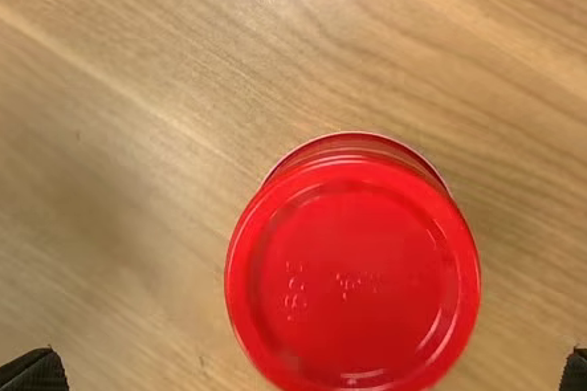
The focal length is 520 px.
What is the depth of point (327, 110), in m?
0.234
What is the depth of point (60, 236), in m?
0.246
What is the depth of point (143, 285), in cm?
24.2
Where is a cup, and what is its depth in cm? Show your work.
Pixel: (353, 280)
Opposite edges: (235, 331), (462, 217)
Size in the image = √((462 - 235)² + (331 - 217)²) = 254 px
True size ≈ 6.0 cm
Distance = focal length · true size / size in the image = 520 · 6.0 / 254 = 12.3 cm
